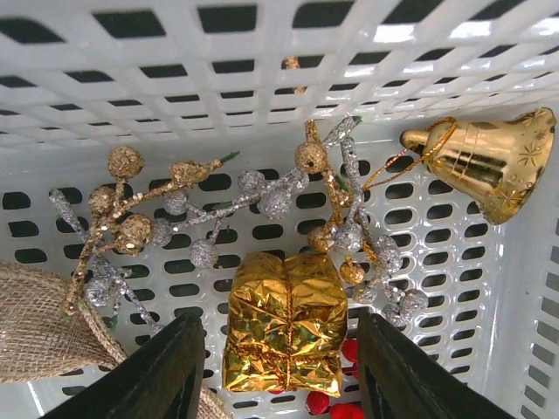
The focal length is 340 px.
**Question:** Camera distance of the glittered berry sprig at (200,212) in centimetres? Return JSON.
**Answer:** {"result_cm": 10.5}

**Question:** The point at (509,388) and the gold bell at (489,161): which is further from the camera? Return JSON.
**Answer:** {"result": "point at (509,388)"}

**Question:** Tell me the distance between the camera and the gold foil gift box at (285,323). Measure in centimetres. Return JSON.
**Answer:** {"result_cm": 9.2}

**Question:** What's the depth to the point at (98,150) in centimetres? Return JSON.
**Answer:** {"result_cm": 9.8}

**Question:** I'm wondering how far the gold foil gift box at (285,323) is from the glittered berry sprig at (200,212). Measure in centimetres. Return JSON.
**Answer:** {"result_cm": 4.2}

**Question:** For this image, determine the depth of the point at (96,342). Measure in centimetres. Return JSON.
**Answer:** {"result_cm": 11.3}

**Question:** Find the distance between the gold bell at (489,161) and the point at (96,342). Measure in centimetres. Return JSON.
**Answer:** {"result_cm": 13.4}

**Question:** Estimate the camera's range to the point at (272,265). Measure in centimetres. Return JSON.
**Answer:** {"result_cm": 10.7}

